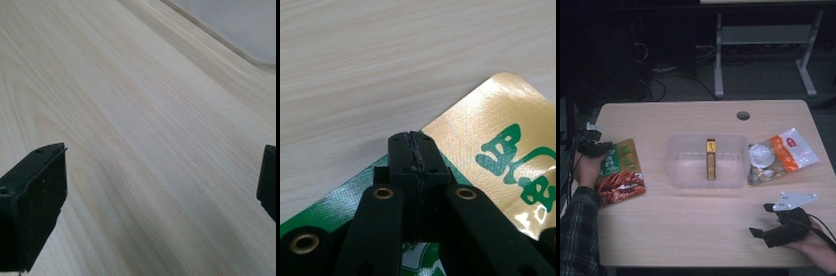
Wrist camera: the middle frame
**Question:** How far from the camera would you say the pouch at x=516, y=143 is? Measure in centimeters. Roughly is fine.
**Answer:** ~13 centimeters

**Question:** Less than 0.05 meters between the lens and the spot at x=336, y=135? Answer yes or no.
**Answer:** no

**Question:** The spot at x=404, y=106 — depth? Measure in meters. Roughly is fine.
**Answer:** ~0.13 meters

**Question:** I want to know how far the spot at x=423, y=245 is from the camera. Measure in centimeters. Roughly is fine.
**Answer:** ~9 centimeters

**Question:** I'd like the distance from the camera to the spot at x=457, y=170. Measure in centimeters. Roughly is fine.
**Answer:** ~12 centimeters

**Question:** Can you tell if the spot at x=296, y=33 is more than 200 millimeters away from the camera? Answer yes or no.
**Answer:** no

